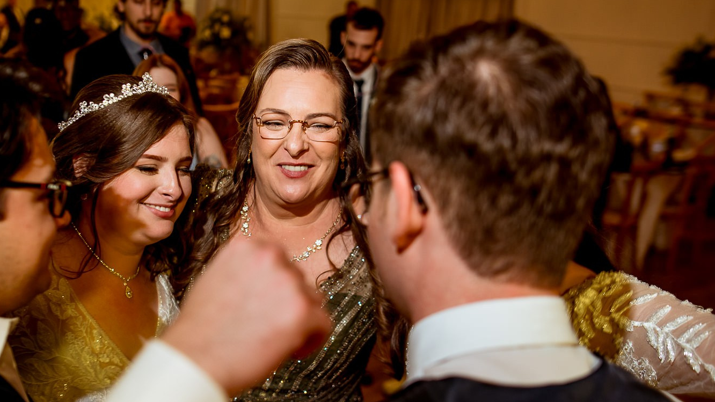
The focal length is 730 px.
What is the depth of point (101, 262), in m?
0.99
